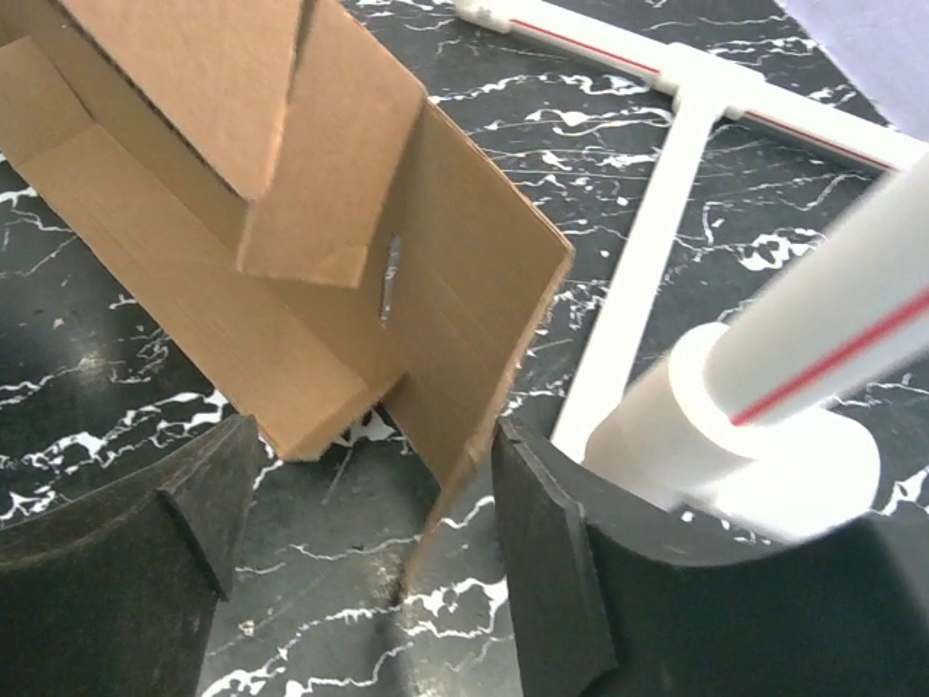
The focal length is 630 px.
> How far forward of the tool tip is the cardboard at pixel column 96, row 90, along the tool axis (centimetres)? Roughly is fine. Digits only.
27
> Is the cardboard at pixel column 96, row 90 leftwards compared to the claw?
yes
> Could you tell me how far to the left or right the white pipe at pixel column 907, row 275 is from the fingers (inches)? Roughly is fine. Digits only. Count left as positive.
-3
